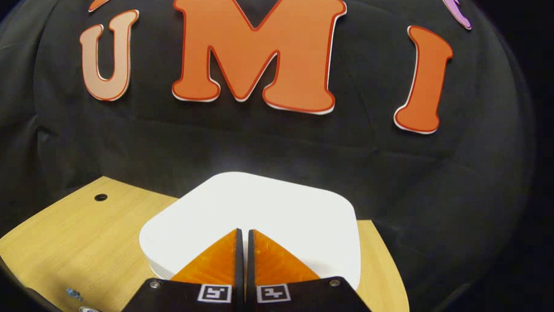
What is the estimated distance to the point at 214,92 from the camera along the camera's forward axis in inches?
14.52

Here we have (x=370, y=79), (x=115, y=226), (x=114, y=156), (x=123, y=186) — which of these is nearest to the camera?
(x=370, y=79)

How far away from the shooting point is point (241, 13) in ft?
0.89

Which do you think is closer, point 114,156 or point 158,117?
point 158,117

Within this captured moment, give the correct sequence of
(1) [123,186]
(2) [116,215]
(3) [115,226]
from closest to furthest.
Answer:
(3) [115,226] < (2) [116,215] < (1) [123,186]

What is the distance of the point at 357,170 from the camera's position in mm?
460

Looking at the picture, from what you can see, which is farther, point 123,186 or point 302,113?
point 123,186

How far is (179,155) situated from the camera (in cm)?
47.2

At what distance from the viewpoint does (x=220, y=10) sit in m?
0.27

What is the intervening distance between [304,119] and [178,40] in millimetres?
332

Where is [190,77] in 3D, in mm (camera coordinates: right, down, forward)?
(-177, -188, 349)

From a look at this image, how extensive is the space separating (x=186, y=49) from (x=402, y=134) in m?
0.53

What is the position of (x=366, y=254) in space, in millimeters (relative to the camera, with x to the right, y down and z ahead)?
(267, 309, 440)

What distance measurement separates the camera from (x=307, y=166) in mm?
462

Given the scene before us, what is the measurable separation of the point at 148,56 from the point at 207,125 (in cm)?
24.3

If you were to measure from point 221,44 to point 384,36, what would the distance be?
1.117ft

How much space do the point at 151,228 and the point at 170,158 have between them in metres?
0.38

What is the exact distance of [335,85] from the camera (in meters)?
0.35

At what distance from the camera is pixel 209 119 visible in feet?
1.33

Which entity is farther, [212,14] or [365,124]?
[365,124]

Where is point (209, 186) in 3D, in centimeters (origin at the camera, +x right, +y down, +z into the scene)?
(-9.2, 4.8, 25.2)

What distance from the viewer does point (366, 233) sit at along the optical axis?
1.726 ft

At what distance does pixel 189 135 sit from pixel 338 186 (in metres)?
0.41
